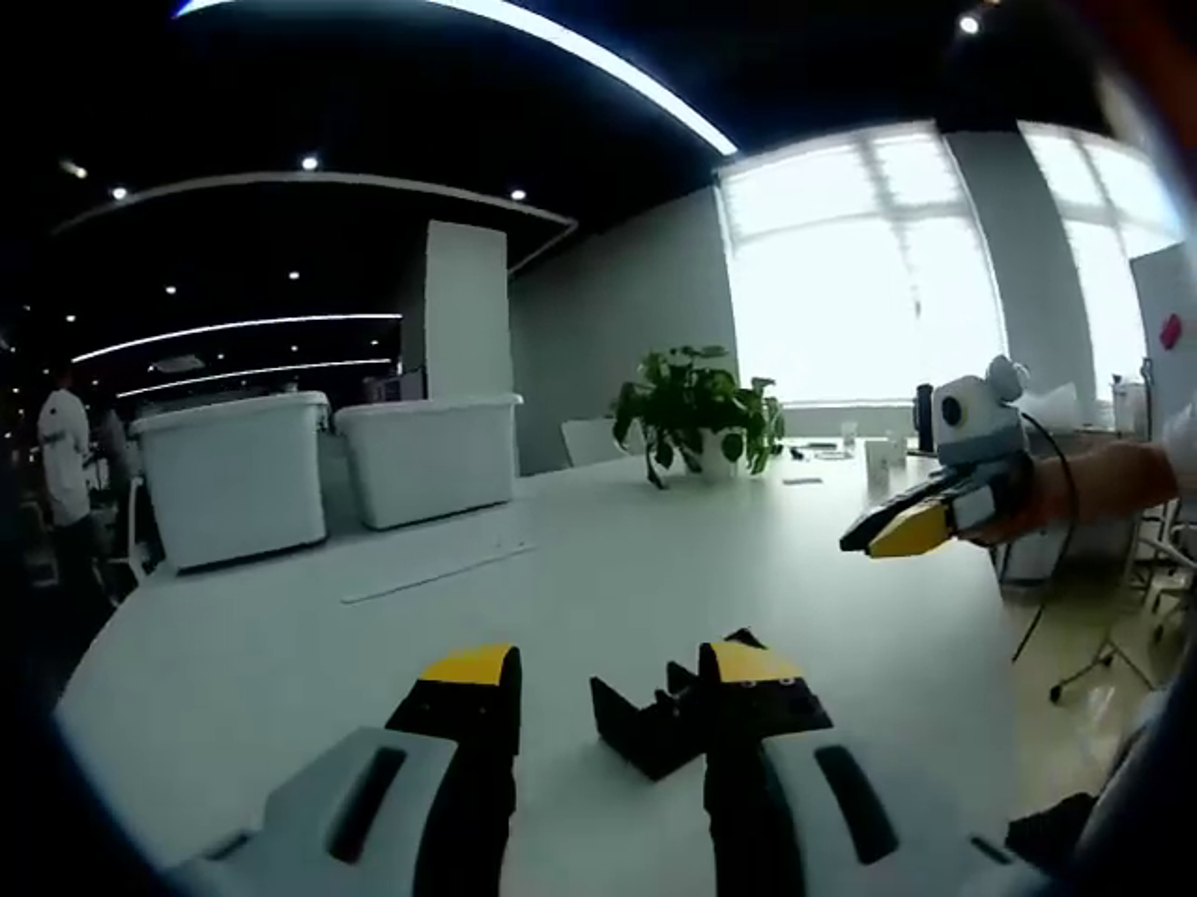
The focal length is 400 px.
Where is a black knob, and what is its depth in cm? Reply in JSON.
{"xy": [949, 406], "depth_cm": 21.2}
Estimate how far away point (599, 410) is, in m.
3.296
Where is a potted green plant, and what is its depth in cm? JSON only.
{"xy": [687, 400], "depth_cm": 84.1}
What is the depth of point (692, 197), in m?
2.414
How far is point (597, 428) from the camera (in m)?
1.544
